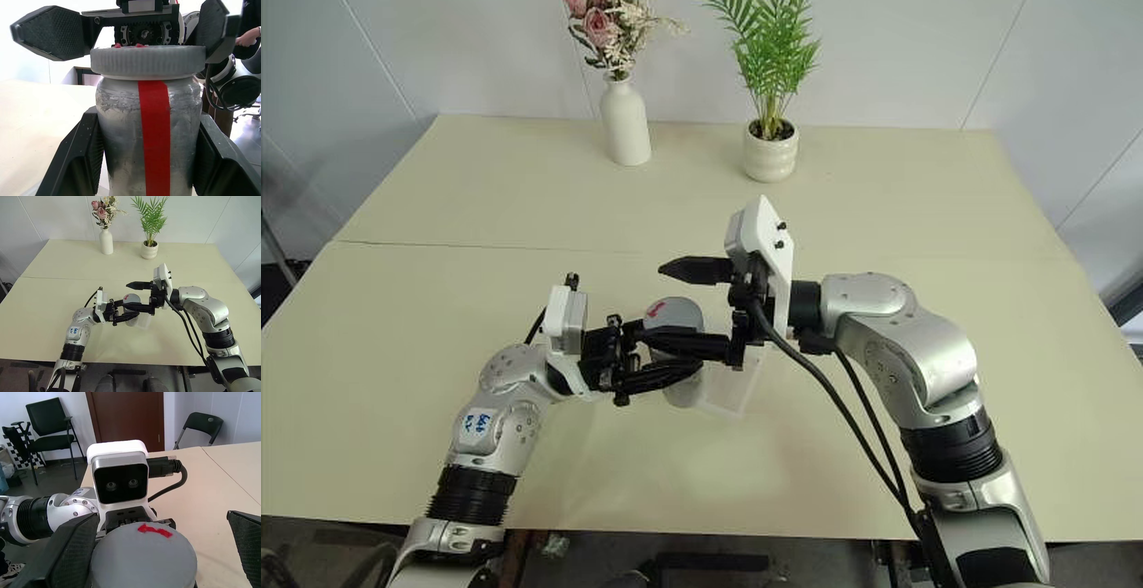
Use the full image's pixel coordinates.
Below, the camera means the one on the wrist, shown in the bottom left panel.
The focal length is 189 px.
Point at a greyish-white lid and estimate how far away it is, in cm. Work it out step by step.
Pixel: (144, 562)
Edges: (91, 569), (197, 569)
Size in the image = 197 - 91 = 106 px
Physical size: about 4.4 cm
Distance = focal length * physical size / size in the image = 189 * 4.4 / 106 = 7.8 cm
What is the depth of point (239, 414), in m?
1.016
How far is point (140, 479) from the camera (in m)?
0.147
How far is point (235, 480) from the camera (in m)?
0.469
